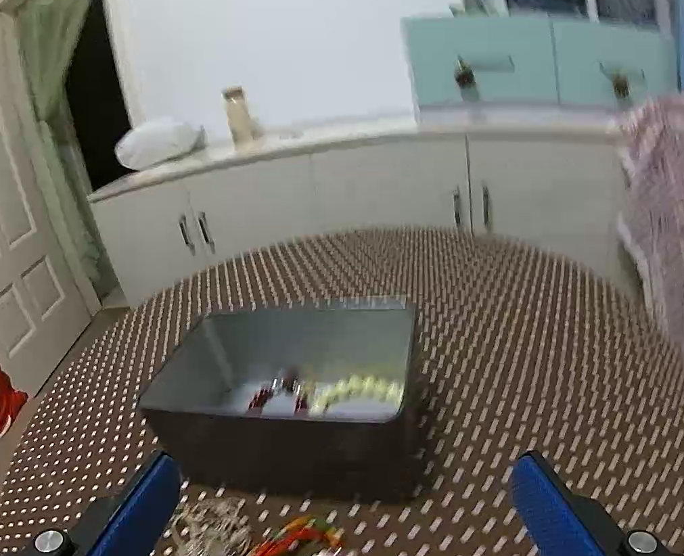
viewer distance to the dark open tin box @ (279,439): 18.3 cm
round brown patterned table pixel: (515,372)
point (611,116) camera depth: 86.5 cm
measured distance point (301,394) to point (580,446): 18.2 cm
